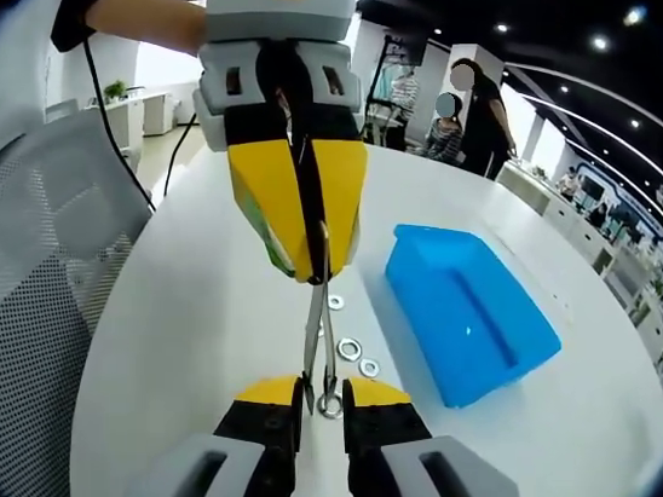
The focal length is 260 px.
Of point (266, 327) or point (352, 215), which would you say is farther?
point (266, 327)

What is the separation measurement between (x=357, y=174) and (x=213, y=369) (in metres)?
0.143

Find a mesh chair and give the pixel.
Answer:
[22,282]

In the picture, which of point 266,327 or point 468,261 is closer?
point 266,327

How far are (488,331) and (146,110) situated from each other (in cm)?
448.9

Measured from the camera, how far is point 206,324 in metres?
0.165

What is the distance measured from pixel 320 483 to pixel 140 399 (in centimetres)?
11.8

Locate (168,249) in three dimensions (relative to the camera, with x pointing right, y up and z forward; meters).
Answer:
(-0.161, 0.001, 0.217)

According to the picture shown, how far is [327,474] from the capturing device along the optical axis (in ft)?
0.328

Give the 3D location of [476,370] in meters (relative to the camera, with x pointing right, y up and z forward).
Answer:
(0.124, -0.101, 0.173)

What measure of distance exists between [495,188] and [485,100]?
687mm

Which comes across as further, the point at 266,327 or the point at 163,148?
the point at 163,148

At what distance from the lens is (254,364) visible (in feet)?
0.493

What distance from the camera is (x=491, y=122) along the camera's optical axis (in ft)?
3.725

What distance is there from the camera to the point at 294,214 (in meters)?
0.075

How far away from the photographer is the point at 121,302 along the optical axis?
0.502ft

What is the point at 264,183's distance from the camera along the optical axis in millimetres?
74

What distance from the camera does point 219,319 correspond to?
17.1 cm
